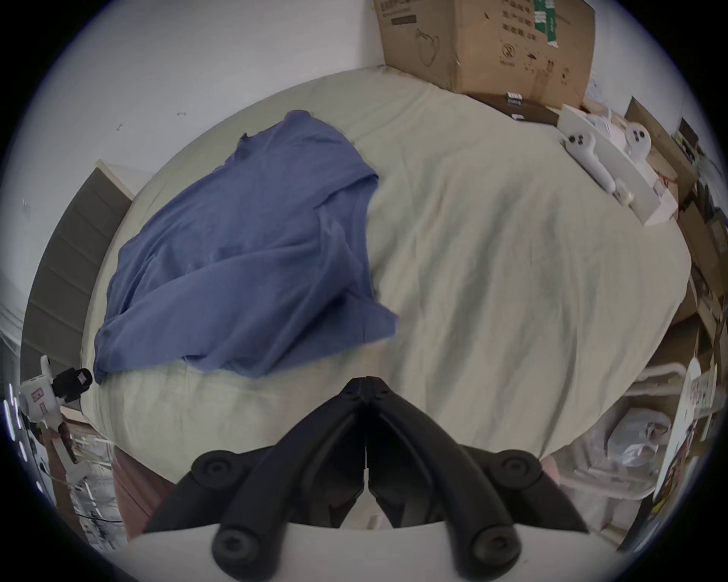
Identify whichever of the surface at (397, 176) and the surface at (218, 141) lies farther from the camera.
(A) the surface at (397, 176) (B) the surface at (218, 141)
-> B
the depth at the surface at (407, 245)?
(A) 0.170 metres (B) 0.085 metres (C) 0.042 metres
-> A
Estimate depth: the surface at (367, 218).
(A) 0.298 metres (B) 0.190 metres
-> B
